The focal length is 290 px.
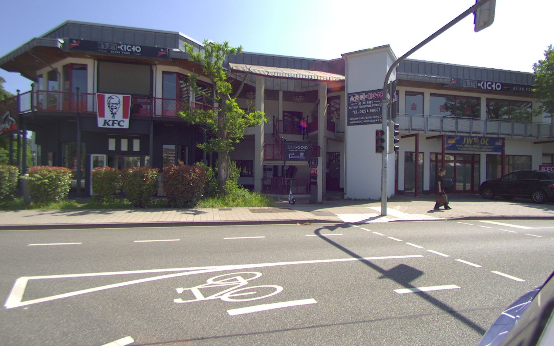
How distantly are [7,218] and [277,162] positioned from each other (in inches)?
459

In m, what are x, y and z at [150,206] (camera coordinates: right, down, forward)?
(-4.70, 1.21, 10.95)

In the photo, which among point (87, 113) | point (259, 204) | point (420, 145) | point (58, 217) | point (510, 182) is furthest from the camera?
point (420, 145)

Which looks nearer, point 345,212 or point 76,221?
point 76,221

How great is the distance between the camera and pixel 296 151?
54.8 ft

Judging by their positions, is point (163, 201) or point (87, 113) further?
point (87, 113)

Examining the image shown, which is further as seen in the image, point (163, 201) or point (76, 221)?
point (163, 201)

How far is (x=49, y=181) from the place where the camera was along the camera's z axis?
10248 millimetres

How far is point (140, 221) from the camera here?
8.31m

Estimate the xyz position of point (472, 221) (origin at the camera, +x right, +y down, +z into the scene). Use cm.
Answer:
(667, 158, 1012)

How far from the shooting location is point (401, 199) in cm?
1527

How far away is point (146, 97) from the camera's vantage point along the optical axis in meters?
14.4

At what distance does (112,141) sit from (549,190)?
23.0 m

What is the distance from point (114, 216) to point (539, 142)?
93.0 ft

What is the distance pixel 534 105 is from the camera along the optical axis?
22288mm

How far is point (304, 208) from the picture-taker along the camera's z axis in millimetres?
11310

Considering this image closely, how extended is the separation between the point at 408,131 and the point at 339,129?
4.20m

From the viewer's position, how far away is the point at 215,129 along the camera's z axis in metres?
12.8

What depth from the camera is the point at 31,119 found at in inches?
580

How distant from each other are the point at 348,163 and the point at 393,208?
473 cm

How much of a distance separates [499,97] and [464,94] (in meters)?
3.00

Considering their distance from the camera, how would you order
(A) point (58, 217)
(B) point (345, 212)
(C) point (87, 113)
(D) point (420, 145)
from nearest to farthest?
(A) point (58, 217)
(B) point (345, 212)
(C) point (87, 113)
(D) point (420, 145)

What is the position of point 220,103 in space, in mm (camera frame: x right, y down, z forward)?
(-2506, -2983, 13002)
